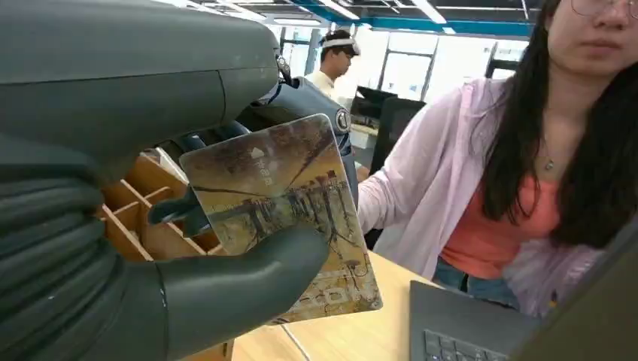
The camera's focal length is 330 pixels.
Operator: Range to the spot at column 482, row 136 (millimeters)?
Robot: 600mm
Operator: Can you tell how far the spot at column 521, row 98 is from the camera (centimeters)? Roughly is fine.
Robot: 56cm
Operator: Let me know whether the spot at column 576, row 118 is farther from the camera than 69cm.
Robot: No
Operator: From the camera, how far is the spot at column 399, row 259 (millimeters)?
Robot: 694mm
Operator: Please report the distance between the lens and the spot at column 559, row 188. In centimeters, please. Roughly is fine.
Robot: 56cm
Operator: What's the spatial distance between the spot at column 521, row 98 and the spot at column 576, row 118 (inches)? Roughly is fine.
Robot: 4in
